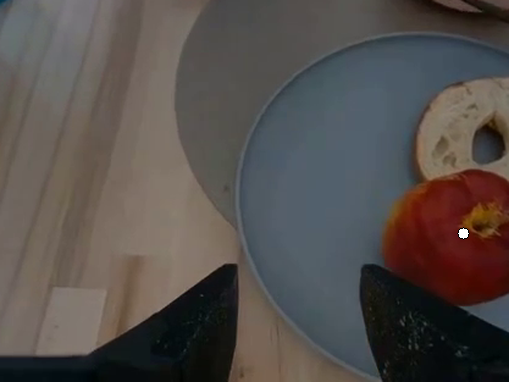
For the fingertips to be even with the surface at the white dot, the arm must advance 8.1 centimetres.
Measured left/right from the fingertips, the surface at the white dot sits 8.3 centimetres right.
